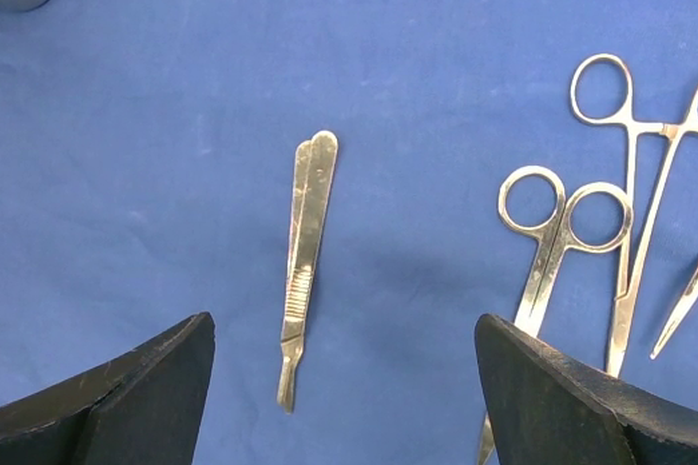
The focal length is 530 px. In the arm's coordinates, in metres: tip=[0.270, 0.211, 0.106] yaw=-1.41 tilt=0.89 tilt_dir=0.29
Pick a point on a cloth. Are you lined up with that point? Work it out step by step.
Cloth: at (107, 135)
Where the gripper would land, going straight down: (377, 305)
Offset right in the picture: about -0.126 m
Offset up in the picture: about 0.079 m
Picture right, in the arm's axes = (cos(yaw), sin(yaw)) = (cos(-1.41), sin(-1.41)) = (0.160, -0.987)
Picture up, in the arm's axes = (-sin(yaw), cos(yaw)) = (0.987, 0.160)
Move = offset right * picture right + offset up * picture up = -0.126 * (0.160, -0.987) + 0.079 * (0.987, 0.160) = (0.058, 0.137) m
New position = tip + move = (0.270, 0.211) + (0.058, 0.137) = (0.328, 0.348) m
Length of the move = sqrt(0.058^2 + 0.137^2) = 0.149 m
Lined up (within 0.02 m)? 0.149 >= 0.02, so no
